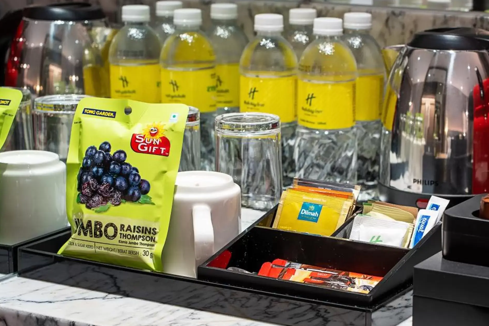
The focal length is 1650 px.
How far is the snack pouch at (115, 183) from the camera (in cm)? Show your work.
Edge pixels: (130, 99), (104, 262)
True size ≈ 14.1 cm
Apparent size = √((130 - 104)² + (262 - 99)²) = 165 px
Depth = focal length · true size / apparent size = 1650 · 14.1 / 165 = 141.0 cm
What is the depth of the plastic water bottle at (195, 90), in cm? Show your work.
Edge pixels: (198, 8), (202, 169)
True size ≈ 16.4 cm
Apparent size = √((202 - 198)² + (169 - 8)²) = 161 px
Depth = focal length · true size / apparent size = 1650 · 16.4 / 161 = 168.1 cm
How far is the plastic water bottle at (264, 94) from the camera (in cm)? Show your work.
Edge pixels: (283, 18), (283, 175)
True size ≈ 15.8 cm
Apparent size = 175 - 18 = 157 px
Depth = focal length · true size / apparent size = 1650 · 15.8 / 157 = 166.1 cm
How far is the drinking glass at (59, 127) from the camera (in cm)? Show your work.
Edge pixels: (62, 94), (63, 161)
True size ≈ 6.5 cm
Apparent size = √((63 - 62)² + (161 - 94)²) = 67 px
Depth = focal length · true size / apparent size = 1650 · 6.5 / 67 = 160.1 cm
